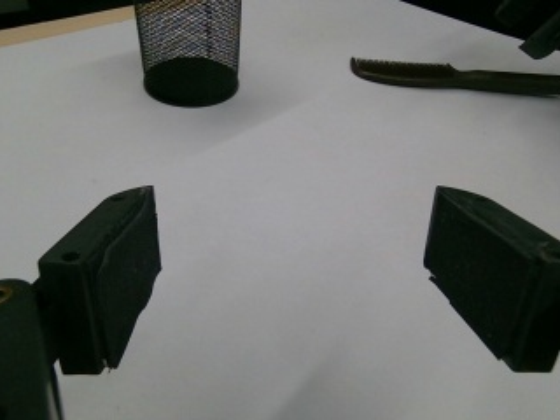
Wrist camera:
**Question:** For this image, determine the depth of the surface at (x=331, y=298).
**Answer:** Approximately 19.7 centimetres.

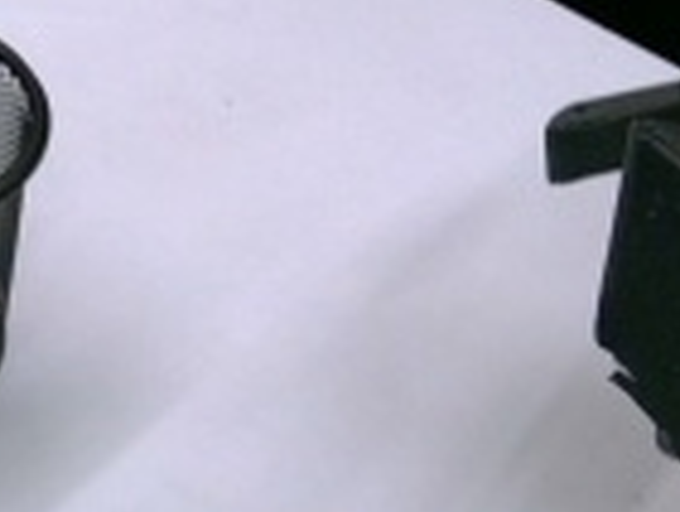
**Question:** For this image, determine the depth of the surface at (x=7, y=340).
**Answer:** Approximately 33.9 centimetres.

